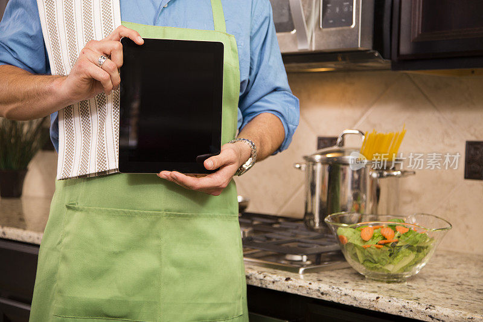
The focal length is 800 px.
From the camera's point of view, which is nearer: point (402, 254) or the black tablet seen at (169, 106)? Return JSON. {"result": "black tablet seen at (169, 106)"}
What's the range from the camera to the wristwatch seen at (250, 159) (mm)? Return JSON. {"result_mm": 1601}
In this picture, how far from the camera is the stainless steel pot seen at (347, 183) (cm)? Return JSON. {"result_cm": 205.8}
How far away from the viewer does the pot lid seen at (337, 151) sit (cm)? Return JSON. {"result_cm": 209.1}
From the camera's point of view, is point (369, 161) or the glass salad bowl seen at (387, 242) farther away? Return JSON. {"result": "point (369, 161)"}
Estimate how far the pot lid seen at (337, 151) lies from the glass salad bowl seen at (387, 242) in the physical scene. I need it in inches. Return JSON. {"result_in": 16.1}
